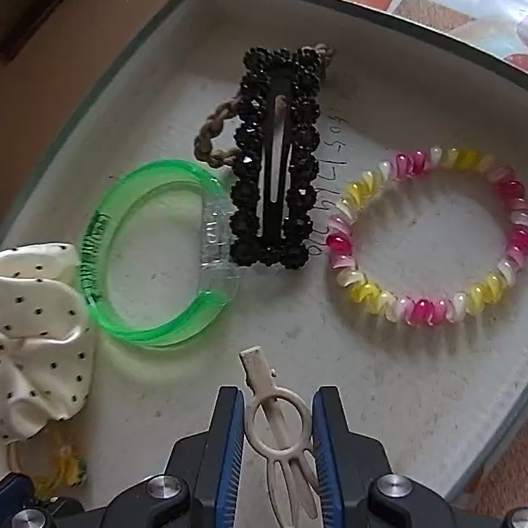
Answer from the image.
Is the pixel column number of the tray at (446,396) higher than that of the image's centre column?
yes
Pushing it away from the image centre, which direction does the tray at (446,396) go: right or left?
right
